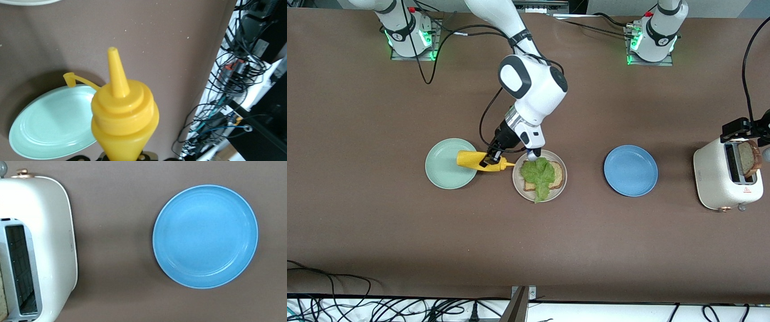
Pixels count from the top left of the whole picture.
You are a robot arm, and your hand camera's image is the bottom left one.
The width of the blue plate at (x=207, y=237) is 19.8 cm.
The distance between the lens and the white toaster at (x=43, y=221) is 36.9 cm.
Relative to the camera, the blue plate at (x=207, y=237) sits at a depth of 53.2 cm.
